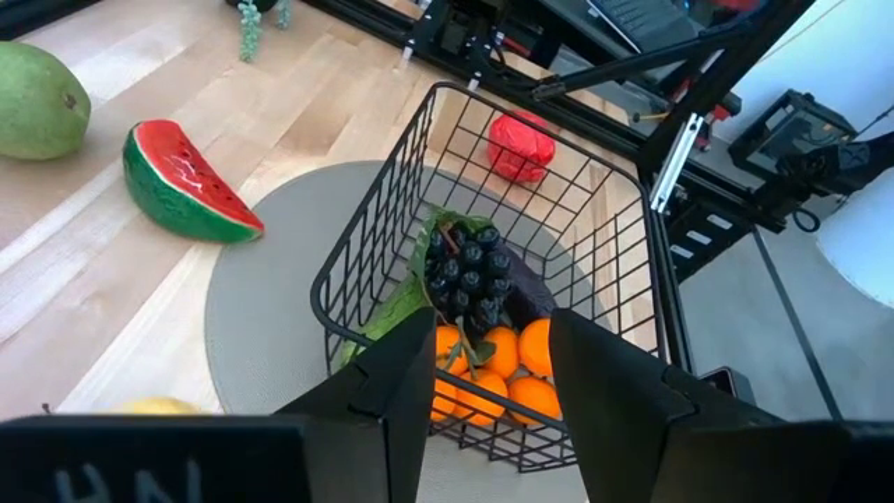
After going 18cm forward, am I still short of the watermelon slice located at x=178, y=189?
yep

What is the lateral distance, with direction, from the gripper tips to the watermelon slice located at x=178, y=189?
left: 22.0cm

